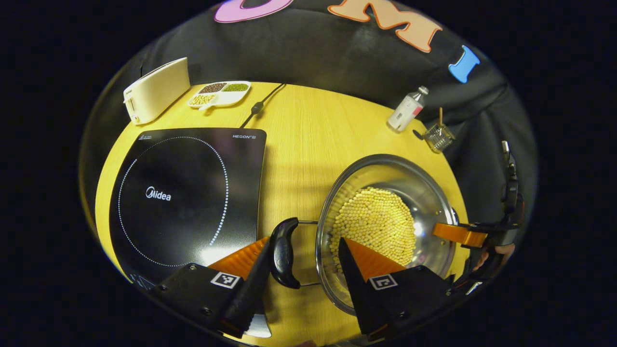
(1) How much distance separates the camera from the spot at (200,204)? No need to be exact. Don't use digits.
Solution: one hundred twenty-five millimetres
(2) What's the camera's distance to the spot at (289,173)? No need to be exact. Don't use digits.
Solution: two hundred twenty-four millimetres
(3) If you measured from the camera, how much farther would the spot at (374,80) be than the spot at (403,172)? No need to be exact. Don't use digits.
Solution: one hundred fifty-eight millimetres
(4) Please tell me the depth of the spot at (362,129) as seen from the camera. No need to be exact. Don't use digits.
Solution: three hundred thirty-seven millimetres
(5) Tell me whether the spot at (238,80) is closer to the camera than the spot at (227,146). Return a boolean.
Solution: false
(6) How far apart, point to point, are the spot at (200,204) and the spot at (238,80)? No need to be exact. Don't use digits.
Solution: four hundred forty-four millimetres
(7) distance from the spot at (374,80) to the spot at (227,146)? No need to be exact. Don't use digits.
Solution: four hundred seventy-six millimetres
